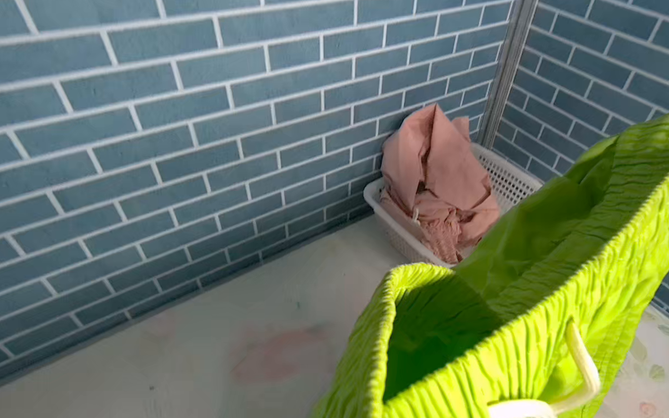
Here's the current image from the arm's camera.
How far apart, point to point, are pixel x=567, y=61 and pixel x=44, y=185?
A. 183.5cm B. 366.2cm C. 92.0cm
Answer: C.
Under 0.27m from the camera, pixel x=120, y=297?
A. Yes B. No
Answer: B.
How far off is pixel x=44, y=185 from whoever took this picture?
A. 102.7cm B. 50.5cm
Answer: B.
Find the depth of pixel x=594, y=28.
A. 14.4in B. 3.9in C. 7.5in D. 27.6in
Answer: D.
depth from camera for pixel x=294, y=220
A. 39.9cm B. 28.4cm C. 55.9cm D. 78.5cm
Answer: D.
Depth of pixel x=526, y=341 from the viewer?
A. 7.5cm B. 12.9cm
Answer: B.
